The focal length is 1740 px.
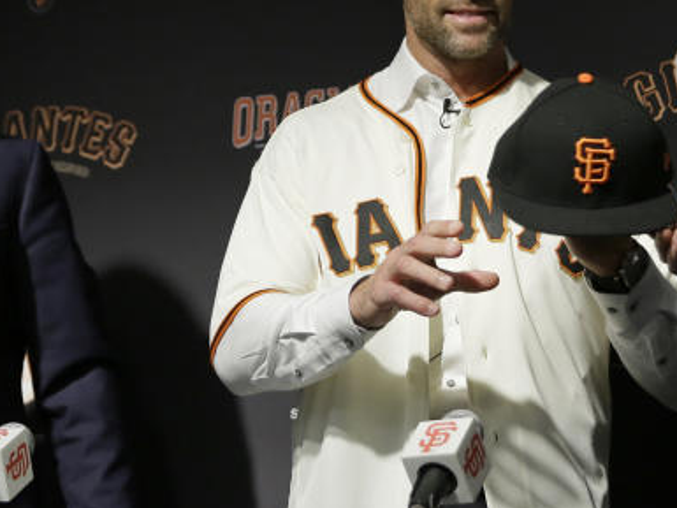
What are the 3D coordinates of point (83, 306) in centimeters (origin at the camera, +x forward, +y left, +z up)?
(337, 48, -10)

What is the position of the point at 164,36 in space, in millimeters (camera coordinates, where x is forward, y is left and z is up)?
(4003, 398, 499)

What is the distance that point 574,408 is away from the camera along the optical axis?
9.42ft

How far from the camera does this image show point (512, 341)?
289cm

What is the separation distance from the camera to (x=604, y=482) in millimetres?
2880

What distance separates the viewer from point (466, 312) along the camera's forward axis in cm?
293

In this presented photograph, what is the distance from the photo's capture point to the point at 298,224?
3.09 meters

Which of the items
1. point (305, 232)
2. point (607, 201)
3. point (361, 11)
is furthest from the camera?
point (361, 11)

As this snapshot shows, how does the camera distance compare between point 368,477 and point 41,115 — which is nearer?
point 368,477

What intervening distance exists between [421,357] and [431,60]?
580 mm

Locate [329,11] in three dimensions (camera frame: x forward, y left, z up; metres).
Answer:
(3.80, 0.02, 0.53)

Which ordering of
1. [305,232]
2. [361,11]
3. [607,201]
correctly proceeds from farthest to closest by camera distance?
[361,11] > [305,232] > [607,201]

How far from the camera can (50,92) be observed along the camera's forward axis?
4.12 meters

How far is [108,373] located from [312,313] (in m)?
0.70

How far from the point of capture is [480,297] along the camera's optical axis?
115 inches

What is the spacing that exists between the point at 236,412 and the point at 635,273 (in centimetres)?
135

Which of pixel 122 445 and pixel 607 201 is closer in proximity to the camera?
pixel 607 201

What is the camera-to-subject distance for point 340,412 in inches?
115

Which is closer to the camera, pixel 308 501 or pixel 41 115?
pixel 308 501

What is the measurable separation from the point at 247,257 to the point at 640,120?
2.72 ft

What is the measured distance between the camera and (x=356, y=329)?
2737mm

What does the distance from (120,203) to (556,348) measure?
142 centimetres

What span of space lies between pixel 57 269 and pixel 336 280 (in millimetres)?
655
